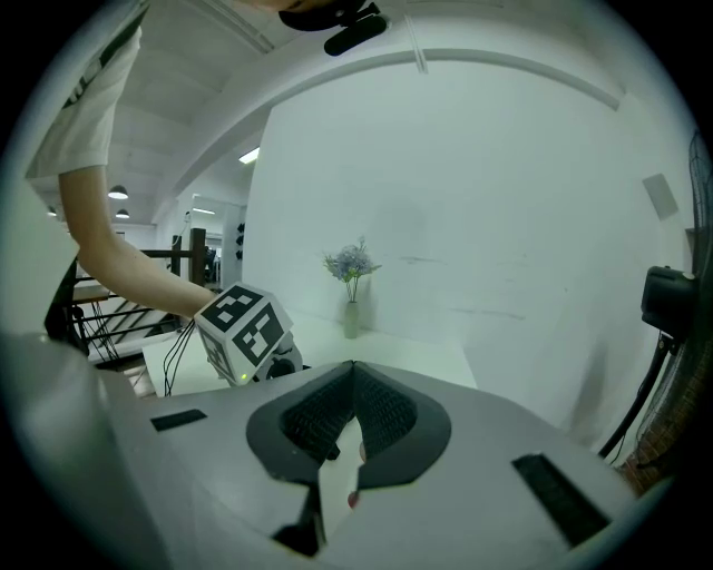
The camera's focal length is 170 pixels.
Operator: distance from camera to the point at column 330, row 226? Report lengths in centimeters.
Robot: 65.8 cm.
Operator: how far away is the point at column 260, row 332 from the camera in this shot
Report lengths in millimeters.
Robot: 153 mm.
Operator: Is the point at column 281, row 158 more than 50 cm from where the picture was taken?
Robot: Yes.
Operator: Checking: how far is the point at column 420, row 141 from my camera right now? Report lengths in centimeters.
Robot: 49.7 cm.
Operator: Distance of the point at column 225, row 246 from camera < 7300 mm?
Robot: Yes.
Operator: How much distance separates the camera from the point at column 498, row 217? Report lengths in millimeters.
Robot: 426 mm.
